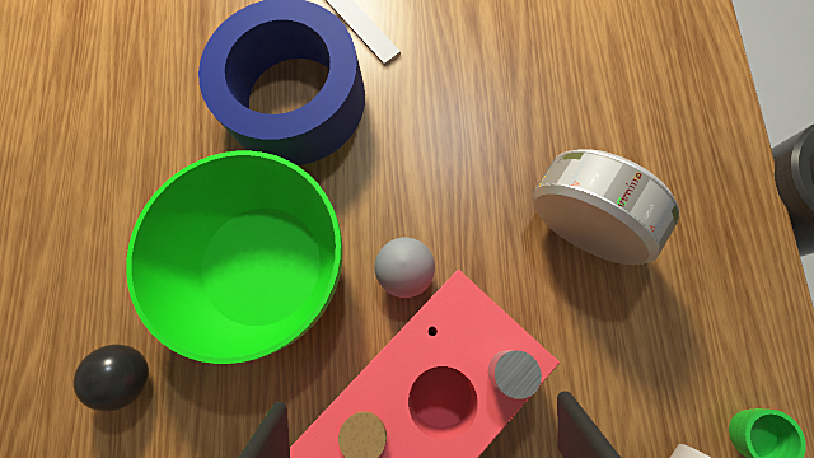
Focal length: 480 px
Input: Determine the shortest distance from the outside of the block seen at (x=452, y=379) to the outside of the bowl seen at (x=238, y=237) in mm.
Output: 42 mm.
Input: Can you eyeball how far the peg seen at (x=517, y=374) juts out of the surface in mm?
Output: 27 mm.
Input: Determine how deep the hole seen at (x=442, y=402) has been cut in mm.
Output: 41 mm.
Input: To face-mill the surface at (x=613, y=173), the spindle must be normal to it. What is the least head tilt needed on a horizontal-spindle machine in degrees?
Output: 76 degrees.
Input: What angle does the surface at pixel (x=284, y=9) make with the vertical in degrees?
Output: 90 degrees.
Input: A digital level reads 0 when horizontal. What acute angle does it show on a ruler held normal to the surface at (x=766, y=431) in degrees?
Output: 89 degrees.
